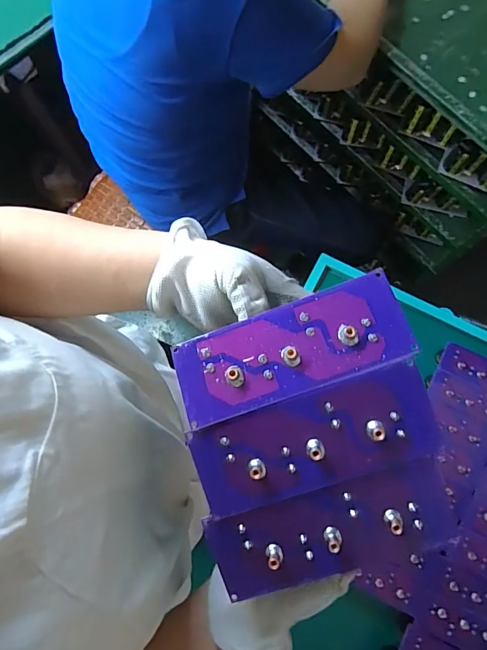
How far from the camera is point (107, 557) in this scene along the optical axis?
20.1cm

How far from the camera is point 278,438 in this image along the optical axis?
0.234 m

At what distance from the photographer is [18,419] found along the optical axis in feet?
0.595

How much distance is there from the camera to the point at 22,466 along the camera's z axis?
175mm

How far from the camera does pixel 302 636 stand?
718mm

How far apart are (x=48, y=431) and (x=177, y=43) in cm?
52.7

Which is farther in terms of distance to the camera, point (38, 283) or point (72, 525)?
point (38, 283)

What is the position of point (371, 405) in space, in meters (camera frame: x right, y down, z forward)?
(0.072, 0.045, 0.228)

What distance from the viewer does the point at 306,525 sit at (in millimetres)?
235

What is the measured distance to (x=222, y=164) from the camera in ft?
2.565

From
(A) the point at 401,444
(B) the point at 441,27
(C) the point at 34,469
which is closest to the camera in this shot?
(C) the point at 34,469

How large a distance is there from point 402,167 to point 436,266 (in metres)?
0.244

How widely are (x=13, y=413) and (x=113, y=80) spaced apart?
1.832 feet

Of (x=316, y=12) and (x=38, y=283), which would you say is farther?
(x=316, y=12)

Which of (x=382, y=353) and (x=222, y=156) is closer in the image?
(x=382, y=353)

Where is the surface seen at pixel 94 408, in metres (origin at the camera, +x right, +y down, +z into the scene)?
(-0.079, 0.044, 0.217)

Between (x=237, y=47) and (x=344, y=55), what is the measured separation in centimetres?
20.2

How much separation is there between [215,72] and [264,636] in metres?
0.620

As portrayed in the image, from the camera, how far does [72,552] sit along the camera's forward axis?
0.184 metres

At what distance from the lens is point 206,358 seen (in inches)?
9.82

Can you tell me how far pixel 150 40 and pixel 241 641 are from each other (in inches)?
24.84

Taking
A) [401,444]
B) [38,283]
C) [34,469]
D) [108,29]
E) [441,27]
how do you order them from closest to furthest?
[34,469] → [401,444] → [38,283] → [108,29] → [441,27]

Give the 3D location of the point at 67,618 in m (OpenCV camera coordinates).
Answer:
(-0.075, 0.125, 0.174)
